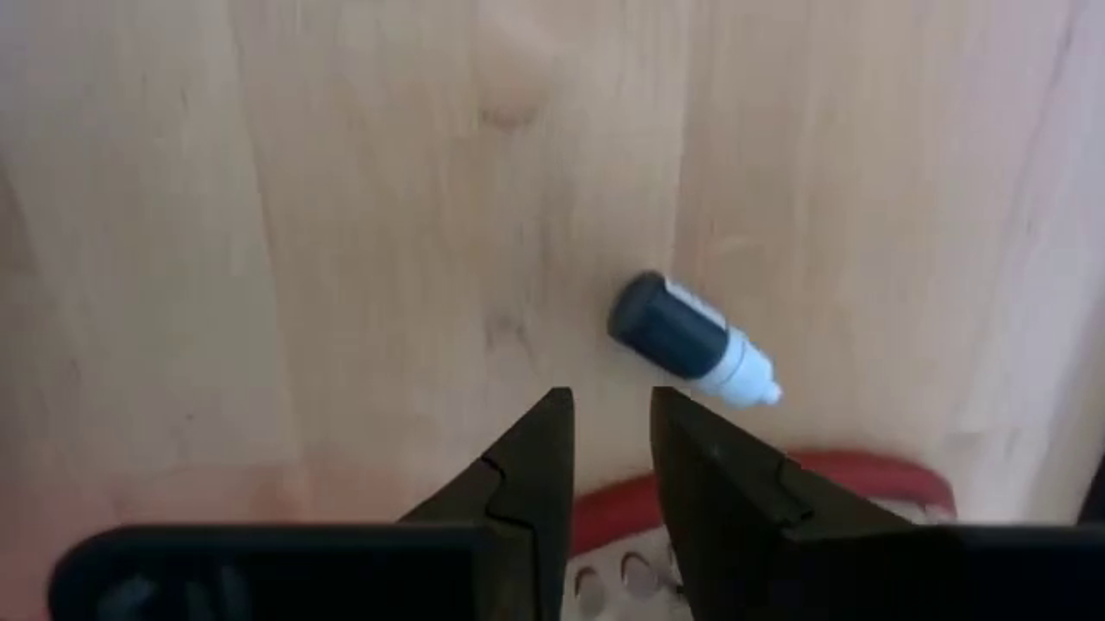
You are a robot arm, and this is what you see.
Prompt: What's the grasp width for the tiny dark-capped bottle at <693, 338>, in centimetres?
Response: I'd say 1.8 centimetres.

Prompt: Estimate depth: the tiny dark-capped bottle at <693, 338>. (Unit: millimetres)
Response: The tiny dark-capped bottle at <693, 338> sits about 128 millimetres away.

